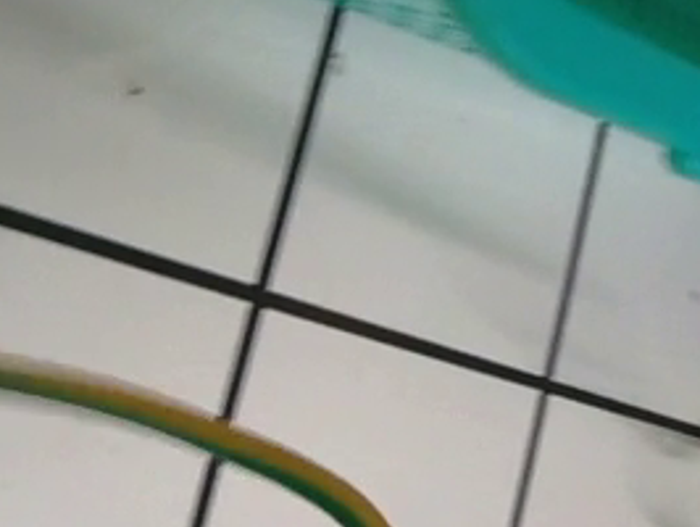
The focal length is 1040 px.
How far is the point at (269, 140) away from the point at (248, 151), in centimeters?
0.6 centimeters.
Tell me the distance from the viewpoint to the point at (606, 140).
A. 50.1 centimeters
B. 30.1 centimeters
B.
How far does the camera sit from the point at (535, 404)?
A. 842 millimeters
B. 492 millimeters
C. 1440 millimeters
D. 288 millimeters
D.
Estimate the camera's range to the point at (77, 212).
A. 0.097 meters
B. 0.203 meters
B.
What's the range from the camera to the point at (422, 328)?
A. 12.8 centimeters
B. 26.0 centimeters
B.
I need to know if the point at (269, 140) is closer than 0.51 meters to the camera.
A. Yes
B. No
A.
